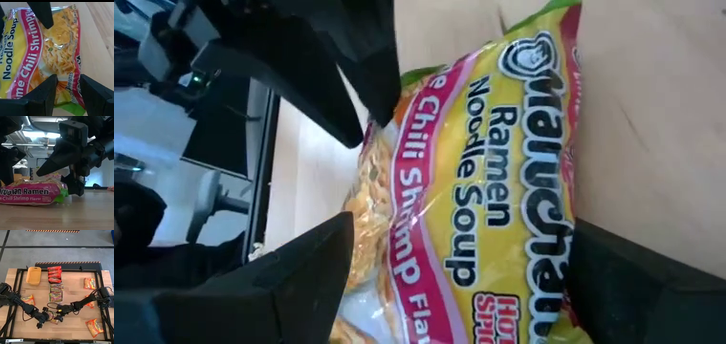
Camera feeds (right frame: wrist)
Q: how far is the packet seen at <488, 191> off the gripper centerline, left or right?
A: right by 8 millimetres
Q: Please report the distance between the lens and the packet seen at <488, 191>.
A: approx. 85 millimetres
